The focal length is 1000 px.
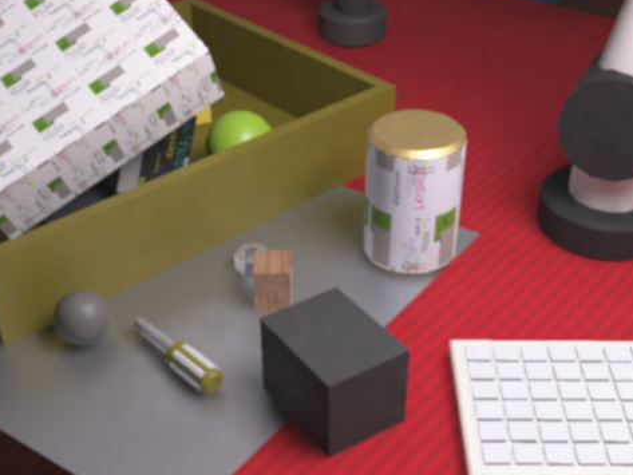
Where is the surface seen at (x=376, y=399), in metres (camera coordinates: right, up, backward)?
(0.038, -0.101, -0.619)

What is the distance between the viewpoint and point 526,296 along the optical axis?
76.1 cm

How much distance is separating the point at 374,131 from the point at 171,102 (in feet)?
0.52

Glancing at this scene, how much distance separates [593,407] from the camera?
2.087ft

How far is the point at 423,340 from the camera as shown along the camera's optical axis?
28.23 inches

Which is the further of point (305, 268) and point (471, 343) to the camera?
point (305, 268)

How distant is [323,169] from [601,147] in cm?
23.9

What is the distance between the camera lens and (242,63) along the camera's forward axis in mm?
1035

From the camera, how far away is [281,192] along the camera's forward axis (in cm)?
84.8

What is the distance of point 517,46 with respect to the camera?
1.16 meters

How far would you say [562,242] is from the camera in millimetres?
806

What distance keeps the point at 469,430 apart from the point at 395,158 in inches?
8.30

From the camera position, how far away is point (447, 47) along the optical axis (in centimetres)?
115.4

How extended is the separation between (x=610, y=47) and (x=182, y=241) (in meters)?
0.36

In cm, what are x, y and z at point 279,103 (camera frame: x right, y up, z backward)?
(-3.8, 13.5, -101.4)
